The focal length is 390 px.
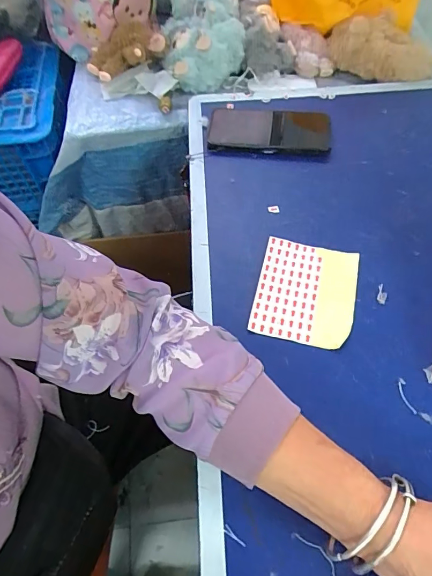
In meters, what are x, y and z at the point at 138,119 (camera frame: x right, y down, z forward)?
(-0.119, -0.257, 0.601)

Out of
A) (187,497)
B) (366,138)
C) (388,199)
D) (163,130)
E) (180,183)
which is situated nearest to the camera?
(388,199)

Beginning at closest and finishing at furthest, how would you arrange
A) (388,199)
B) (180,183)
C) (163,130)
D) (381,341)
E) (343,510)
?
(343,510) → (381,341) → (388,199) → (163,130) → (180,183)

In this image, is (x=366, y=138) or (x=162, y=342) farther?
(x=366, y=138)

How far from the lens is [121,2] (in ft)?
2.029

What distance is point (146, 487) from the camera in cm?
80.7

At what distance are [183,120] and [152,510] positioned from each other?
28.60 inches

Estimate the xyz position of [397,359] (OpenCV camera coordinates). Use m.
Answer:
(0.173, 0.068, 0.374)

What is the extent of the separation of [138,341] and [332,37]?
596mm

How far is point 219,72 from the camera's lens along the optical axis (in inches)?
24.09

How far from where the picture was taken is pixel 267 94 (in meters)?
0.593

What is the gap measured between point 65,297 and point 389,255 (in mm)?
346

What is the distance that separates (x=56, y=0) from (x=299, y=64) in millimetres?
392

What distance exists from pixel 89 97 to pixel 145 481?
0.731 metres

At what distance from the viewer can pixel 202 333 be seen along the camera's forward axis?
317 mm

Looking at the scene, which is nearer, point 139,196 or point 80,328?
point 80,328

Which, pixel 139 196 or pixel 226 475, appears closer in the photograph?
pixel 226 475

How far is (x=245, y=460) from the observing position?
0.939ft

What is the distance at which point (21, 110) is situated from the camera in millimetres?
608

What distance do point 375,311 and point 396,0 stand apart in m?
0.553

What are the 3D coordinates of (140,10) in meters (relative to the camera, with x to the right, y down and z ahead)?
(-0.122, -0.448, 0.637)

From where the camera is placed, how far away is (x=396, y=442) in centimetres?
34.0

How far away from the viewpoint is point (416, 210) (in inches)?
18.16
